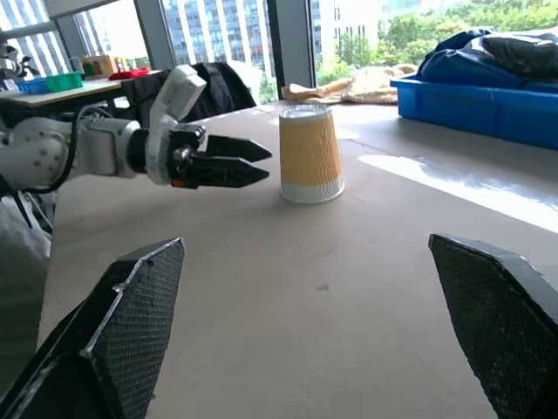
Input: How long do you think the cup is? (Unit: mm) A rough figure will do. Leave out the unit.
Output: 97
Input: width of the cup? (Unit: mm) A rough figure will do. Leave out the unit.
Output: 58
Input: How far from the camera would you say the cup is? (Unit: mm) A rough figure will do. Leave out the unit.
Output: 327
